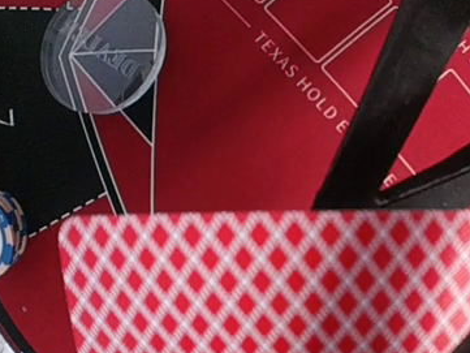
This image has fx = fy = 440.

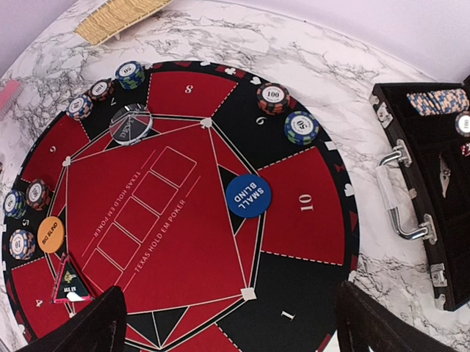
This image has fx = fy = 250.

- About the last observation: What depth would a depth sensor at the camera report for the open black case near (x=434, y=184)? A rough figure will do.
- The photo places the open black case near (x=434, y=184) at a depth of 22 cm.
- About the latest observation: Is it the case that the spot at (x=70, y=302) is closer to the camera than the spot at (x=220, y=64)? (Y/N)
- Y.
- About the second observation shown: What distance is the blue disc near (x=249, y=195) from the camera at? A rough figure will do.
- The camera sees the blue disc near (x=249, y=195) at a depth of 27 cm.
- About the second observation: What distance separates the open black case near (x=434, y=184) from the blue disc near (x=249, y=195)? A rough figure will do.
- The real-world distance between the open black case near (x=434, y=184) and the blue disc near (x=249, y=195) is approximately 21 cm.
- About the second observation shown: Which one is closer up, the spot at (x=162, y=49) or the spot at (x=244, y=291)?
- The spot at (x=162, y=49) and the spot at (x=244, y=291) differ in depth, and the closer of them is the spot at (x=244, y=291).
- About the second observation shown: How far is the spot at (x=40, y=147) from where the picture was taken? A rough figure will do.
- The spot at (x=40, y=147) lies at roughly 32 cm from the camera.
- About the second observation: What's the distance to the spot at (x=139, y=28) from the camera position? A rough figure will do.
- The camera is separated from the spot at (x=139, y=28) by 42 cm.
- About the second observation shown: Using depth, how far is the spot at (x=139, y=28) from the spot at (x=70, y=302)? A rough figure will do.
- The vector from the spot at (x=139, y=28) to the spot at (x=70, y=302) has a length of 47 cm.
